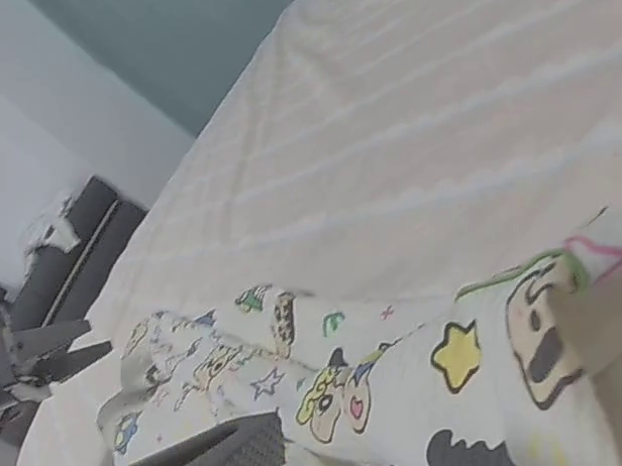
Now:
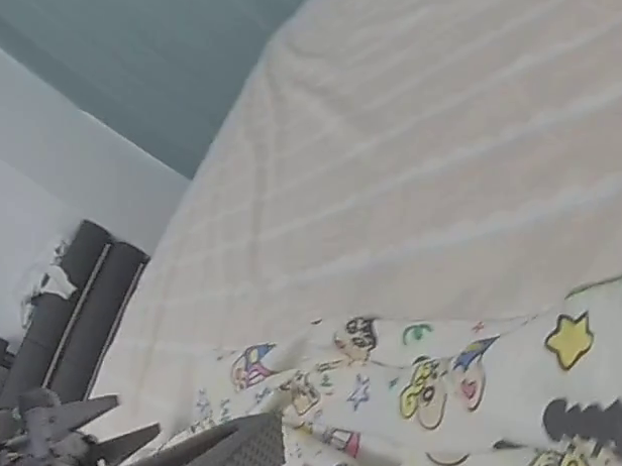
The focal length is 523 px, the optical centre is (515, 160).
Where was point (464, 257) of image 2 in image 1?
[406, 224]
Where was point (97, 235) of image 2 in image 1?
[105, 192]
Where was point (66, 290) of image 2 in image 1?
[69, 244]
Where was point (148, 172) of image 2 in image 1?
[162, 133]
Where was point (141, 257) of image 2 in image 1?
[141, 215]
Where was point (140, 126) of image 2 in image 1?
[158, 86]
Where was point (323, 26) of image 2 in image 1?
out of view
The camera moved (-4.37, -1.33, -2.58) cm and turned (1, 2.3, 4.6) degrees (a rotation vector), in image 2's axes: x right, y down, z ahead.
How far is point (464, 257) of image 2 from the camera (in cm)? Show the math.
In image 1: (406, 224)
Lens distortion: small
Without the rotation = (406, 224) rotated by (-1, -2.3, -4.6) degrees = (390, 243)
Disparity in x = 390 − 464 = -74 px
Pixels from centre = 390 − 515 = -125 px
Depth = (focal length × move right − pixels from centre × move ahead) / disparity = (523 × (-4.37) − (-125) × (-2.58)) / (-74) = (-2285.51 − 322.5) / (-74) = -2608.01 / (-74) = 35.2 cm
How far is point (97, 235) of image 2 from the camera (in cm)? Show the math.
In image 1: (105, 192)
Lens distortion: too large to triangulate
Depth by eye ≈ 199.8 cm
